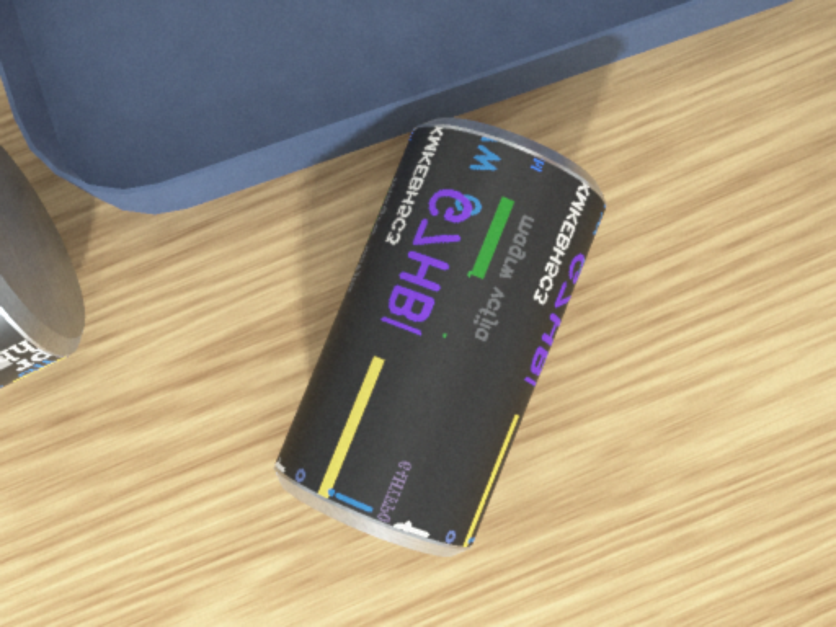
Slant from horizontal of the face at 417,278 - 23°
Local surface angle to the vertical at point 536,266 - 57°
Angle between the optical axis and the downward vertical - 4°
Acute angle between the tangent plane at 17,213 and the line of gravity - 0°
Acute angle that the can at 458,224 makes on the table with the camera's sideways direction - 68°
